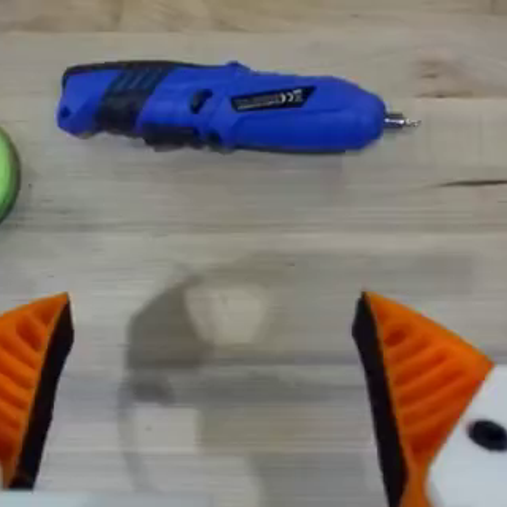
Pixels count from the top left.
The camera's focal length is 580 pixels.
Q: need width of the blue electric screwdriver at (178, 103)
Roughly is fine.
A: 5 centimeters
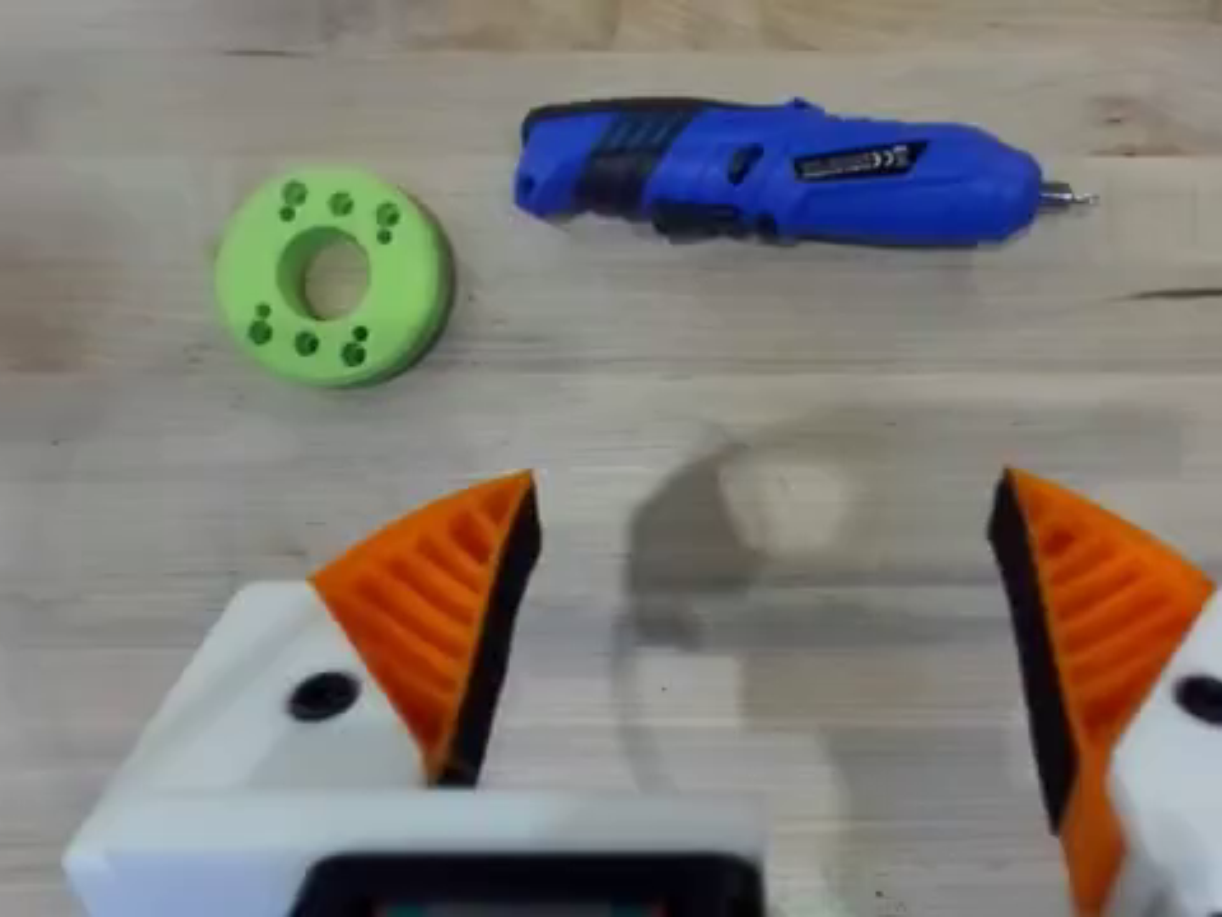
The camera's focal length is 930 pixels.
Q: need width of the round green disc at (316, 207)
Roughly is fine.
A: 9 centimeters
